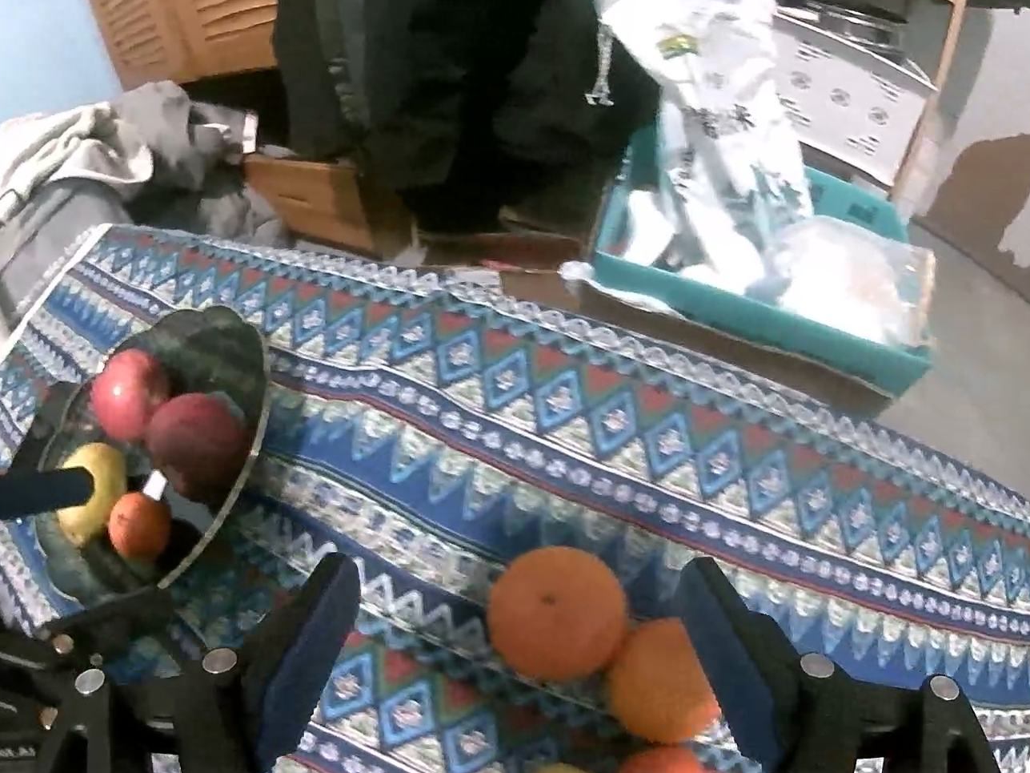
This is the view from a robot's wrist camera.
[request] Before the grasp: does the small orange at (558, 609) fit within a 20 cm grip aperture?
[reply] yes
[request] For the log: distance between the small orange at (558, 609) and the yellow fruit at (108, 471), in cm?
[reply] about 32.5 cm
[request] How far does the yellow fruit at (108, 471) lie from the point of view of this shot, in cm?
[reply] about 26.8 cm
[request] What is the depth value of the small orange at (558, 609), in cm?
[reply] about 21.0 cm
